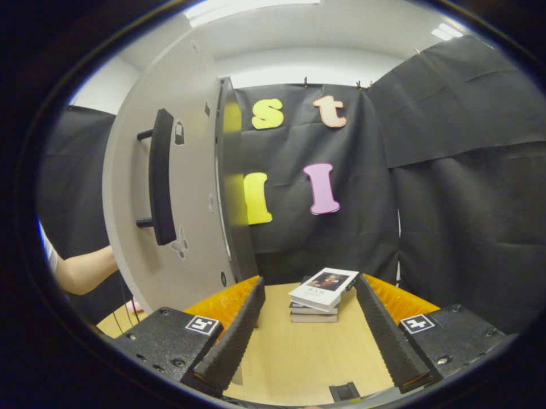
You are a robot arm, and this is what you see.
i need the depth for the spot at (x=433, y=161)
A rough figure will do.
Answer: 523 millimetres
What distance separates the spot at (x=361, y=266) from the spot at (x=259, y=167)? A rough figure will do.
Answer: 855 millimetres
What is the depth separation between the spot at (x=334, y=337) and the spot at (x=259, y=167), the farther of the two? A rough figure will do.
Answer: 518 millimetres
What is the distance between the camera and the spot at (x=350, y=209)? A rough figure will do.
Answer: 900 millimetres
